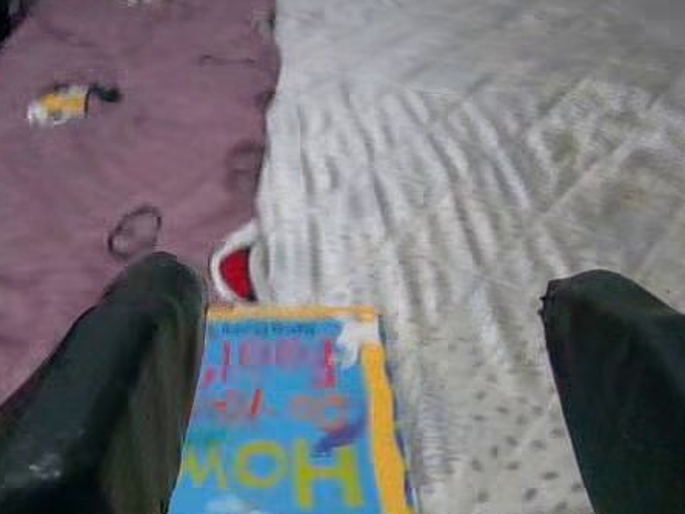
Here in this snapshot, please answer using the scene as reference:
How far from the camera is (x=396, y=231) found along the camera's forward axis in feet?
1.855

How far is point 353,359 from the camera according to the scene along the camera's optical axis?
43.0cm

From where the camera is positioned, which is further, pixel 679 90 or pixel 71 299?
pixel 679 90

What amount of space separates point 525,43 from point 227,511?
2.545ft

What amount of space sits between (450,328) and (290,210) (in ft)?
0.696

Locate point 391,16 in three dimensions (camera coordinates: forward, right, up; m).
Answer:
(1.027, 0.080, 0.393)

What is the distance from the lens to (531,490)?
0.364 m

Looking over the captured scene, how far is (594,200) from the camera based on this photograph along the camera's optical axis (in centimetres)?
58.2

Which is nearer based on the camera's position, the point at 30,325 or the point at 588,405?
the point at 588,405

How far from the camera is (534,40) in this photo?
901 millimetres

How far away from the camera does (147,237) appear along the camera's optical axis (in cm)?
52.5

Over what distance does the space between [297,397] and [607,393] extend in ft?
1.102

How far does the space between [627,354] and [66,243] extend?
0.520m

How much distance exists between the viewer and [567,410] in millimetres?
98

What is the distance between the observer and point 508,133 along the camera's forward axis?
695mm

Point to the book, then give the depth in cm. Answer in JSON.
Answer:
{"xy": [279, 437], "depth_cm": 38.0}

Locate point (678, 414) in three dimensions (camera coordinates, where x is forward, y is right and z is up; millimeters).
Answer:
(66, 35, -16)

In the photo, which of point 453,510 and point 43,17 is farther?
point 43,17
